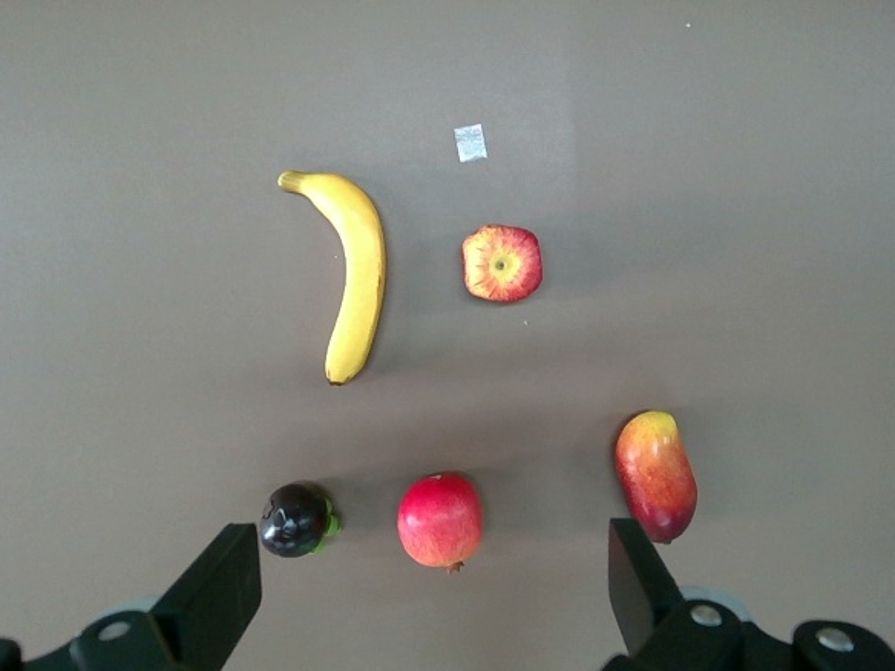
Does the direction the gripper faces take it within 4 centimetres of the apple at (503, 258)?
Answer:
No
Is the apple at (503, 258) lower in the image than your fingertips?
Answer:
No.
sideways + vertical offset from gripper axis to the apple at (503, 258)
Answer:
It's 3.2 centimetres right and 7.6 centimetres up in the gripper's frame.
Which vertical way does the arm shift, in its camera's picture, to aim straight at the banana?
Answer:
In the picture, up.
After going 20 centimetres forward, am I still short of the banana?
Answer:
Yes
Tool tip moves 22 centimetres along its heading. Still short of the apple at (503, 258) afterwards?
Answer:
Yes
